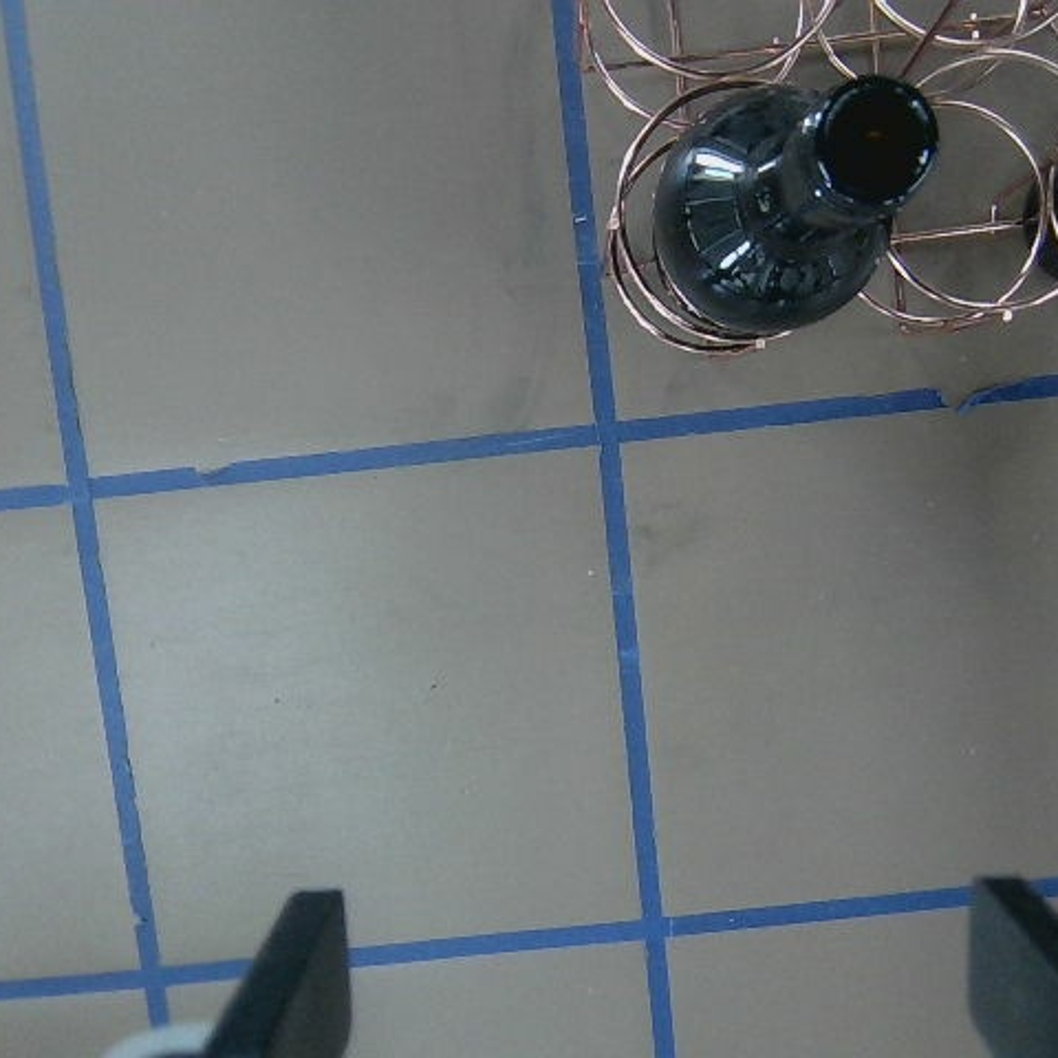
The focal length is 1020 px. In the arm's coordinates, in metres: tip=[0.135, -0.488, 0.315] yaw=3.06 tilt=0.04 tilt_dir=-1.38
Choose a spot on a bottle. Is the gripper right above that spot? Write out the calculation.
Bottle: pixel (838, 155)
Going straight down, the gripper lands at: (612, 619)
Gap right in the image ≈ 0.045 m
Gap up in the image ≈ 0.133 m
Image right, in the arm's axes = (cos(yaw), sin(yaw)) = (cos(3.06), sin(3.06)) = (-0.997, 0.082)
Image up, in the arm's axes = (-sin(yaw), cos(yaw)) = (-0.082, -0.997)
Move = gap right × image right + gap up × image up = 0.045 × (-0.997, 0.082) + 0.133 × (-0.082, -0.997) = (-0.056, -0.129) m
Goal = tip + move = (0.135, -0.488) + (-0.056, -0.129) = (0.079, -0.617) m
Distance to move = √((-0.056)² + (-0.129)²) = 0.141 m
Lined up (within 0.02 m)? 0.141 ≥ 0.02, so no
